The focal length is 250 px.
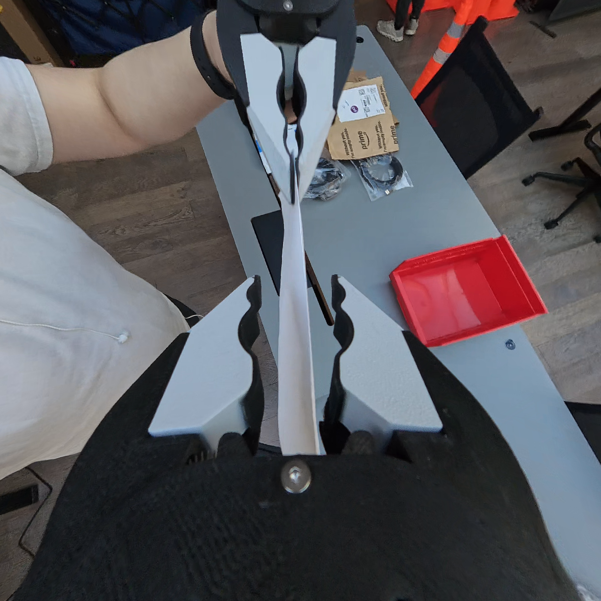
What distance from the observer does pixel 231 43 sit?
159 millimetres

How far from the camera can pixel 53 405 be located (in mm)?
310

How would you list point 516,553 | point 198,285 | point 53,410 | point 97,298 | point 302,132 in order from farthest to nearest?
point 198,285 → point 97,298 → point 53,410 → point 302,132 → point 516,553

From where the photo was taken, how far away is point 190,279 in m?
1.579

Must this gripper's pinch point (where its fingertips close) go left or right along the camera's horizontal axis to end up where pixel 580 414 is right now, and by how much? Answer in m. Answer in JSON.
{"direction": "right", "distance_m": 0.896}

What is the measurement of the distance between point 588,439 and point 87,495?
1.271 m

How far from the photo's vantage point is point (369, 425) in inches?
2.60

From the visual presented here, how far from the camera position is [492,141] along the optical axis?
32.03 inches

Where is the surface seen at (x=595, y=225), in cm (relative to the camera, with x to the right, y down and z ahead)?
(216.7, -54.8, 185.0)

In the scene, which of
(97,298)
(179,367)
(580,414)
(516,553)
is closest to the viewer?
(516,553)

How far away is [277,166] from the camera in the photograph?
0.175 metres

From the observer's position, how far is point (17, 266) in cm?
28.6

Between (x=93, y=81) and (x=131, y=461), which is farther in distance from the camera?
(x=93, y=81)

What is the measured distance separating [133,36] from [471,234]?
2.571 meters

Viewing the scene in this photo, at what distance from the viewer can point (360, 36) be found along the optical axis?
97.6cm

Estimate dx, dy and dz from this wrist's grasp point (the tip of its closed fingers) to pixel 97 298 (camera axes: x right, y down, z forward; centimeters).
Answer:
(-29.5, 1.1, 21.6)

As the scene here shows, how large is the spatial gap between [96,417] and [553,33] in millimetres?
4407

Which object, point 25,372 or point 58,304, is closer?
point 25,372

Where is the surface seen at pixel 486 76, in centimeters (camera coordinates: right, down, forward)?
(59.8, -72.0, 81.1)

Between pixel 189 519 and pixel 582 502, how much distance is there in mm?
1107

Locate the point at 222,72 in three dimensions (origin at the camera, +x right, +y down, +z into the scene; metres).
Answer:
(-0.077, -0.226, 0.250)

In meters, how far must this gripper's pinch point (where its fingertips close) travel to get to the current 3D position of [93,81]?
0.397

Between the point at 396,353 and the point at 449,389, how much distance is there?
18 millimetres

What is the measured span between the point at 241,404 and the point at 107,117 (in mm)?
438

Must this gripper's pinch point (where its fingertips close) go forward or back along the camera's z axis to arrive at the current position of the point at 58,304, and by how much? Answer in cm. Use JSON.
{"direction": "forward", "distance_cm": 16.5}

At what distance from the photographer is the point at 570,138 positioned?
207.8 cm

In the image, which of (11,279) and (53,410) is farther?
(53,410)
